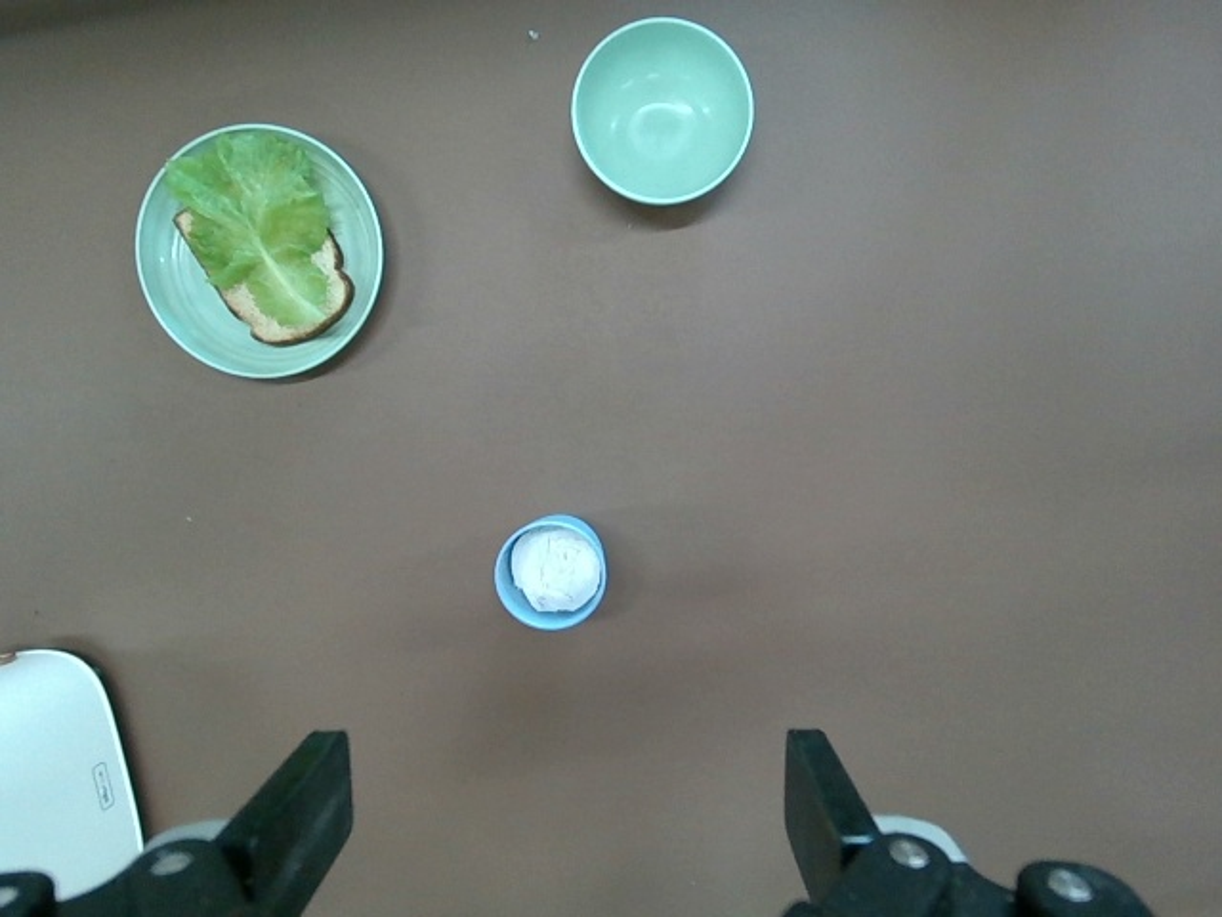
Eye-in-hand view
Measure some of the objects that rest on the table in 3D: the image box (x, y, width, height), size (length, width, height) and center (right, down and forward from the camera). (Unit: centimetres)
- green bowl: [571, 17, 183, 187], [13.3, 12.9, 4.0], [4.0, -26.5, 57.6] cm

